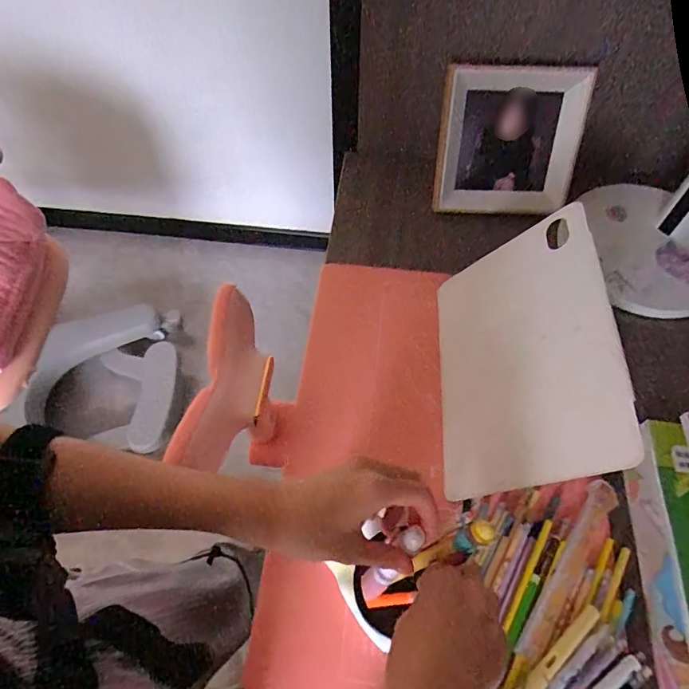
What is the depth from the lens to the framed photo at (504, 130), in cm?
64.9
